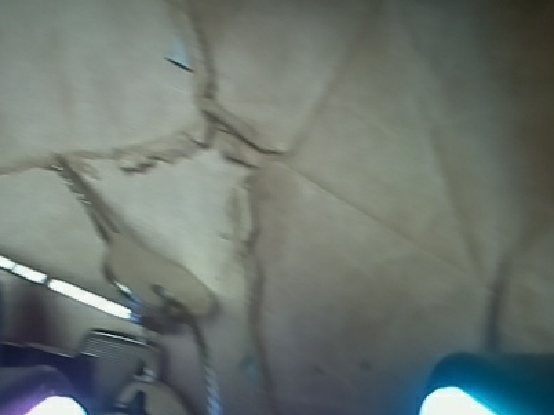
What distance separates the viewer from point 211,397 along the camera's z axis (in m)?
0.11

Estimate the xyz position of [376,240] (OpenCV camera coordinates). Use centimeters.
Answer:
(2.5, 0.8, 11.5)

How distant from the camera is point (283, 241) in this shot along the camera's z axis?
11.2 cm

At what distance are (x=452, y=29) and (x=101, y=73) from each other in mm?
86

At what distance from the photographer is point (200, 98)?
11.2cm

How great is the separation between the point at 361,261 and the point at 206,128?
50mm

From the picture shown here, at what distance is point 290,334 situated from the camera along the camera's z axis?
0.11 meters

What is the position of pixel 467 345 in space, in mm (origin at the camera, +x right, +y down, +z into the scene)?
(48, 35, 115)

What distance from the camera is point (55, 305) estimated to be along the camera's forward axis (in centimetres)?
10.3

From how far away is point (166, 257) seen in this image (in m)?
0.11

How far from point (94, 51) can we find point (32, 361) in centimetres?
7.6

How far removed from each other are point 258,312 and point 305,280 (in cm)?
1.4

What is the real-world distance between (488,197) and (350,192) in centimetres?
3.4

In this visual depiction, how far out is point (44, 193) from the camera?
4.15 inches

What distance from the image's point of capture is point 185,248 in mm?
109

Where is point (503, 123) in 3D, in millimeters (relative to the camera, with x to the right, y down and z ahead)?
(54, -20, 113)

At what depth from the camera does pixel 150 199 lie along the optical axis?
0.11m

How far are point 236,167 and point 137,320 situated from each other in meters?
0.04
